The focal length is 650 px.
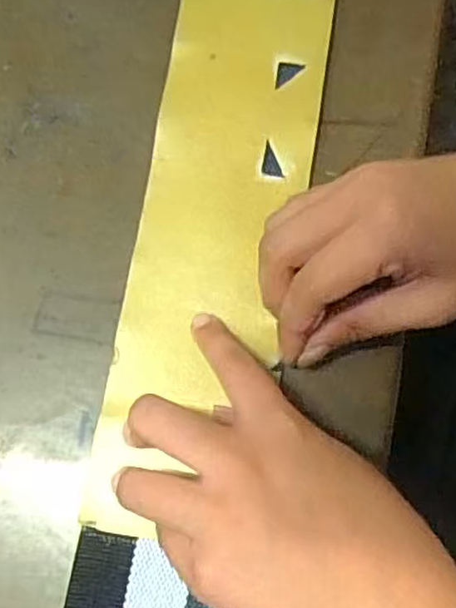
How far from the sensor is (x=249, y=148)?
32.0 centimetres

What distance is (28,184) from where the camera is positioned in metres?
0.322

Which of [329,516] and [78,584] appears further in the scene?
[78,584]

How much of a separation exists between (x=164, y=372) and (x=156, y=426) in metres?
0.063

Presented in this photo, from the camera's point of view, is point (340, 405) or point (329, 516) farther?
point (340, 405)

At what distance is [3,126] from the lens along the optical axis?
1.084ft

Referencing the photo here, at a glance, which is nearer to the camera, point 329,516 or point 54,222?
point 329,516

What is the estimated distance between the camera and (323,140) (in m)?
0.327

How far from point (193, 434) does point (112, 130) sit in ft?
0.563

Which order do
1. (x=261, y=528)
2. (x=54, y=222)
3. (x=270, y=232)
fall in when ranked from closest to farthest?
1. (x=261, y=528)
2. (x=270, y=232)
3. (x=54, y=222)

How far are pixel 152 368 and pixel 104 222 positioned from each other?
75 mm

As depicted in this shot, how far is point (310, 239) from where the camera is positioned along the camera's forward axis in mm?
252

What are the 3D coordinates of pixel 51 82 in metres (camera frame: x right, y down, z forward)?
(-0.088, -0.110, 0.338)

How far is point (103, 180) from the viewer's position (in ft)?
1.059

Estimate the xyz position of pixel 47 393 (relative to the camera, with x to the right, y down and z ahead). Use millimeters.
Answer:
(-81, 41, 292)

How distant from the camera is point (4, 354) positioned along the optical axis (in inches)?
11.75

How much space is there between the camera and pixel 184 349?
11.70 inches

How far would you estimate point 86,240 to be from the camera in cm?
31.4

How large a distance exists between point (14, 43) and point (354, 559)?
0.967 ft

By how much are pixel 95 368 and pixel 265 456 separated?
107 mm

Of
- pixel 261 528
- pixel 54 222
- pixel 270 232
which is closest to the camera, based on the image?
pixel 261 528

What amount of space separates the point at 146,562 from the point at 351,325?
0.132m

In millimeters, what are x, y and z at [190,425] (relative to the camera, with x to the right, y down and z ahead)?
(-13, 44, 232)
